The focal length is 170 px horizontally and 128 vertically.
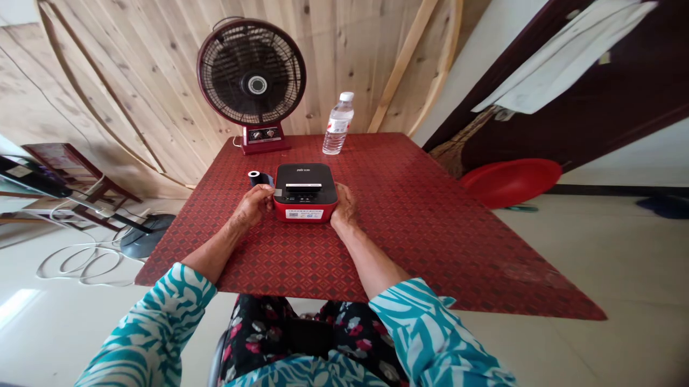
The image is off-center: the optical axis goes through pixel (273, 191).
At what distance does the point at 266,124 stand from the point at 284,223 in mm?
462

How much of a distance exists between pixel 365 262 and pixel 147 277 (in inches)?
15.29

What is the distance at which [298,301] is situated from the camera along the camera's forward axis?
1028 mm

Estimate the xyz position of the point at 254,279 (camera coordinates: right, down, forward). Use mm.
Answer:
(-34, 205, 304)

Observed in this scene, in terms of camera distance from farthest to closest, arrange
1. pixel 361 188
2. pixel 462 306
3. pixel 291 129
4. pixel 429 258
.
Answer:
pixel 291 129
pixel 361 188
pixel 429 258
pixel 462 306

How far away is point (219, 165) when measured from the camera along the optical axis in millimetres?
601

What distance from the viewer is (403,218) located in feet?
1.276

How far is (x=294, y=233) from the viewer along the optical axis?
1.215 feet

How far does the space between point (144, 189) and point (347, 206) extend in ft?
5.632

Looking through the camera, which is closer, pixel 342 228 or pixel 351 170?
pixel 342 228

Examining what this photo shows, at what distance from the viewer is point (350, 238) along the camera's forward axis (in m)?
0.313

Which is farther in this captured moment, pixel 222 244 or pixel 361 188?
pixel 361 188

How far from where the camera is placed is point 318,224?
1.266 ft

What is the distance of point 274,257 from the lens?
0.334 meters

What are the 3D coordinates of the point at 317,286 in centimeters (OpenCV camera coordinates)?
(7.4, 21.1, 29.0)

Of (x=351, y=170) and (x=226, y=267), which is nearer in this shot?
(x=226, y=267)

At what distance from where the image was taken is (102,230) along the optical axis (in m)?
1.312

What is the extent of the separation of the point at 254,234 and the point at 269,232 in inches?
1.29

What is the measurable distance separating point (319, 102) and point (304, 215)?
68.3 centimetres

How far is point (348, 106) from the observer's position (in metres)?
0.468

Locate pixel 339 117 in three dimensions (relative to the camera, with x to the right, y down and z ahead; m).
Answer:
(0.184, -0.277, 0.485)

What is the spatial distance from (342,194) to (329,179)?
49 mm

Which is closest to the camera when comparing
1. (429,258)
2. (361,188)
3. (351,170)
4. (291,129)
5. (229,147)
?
(429,258)
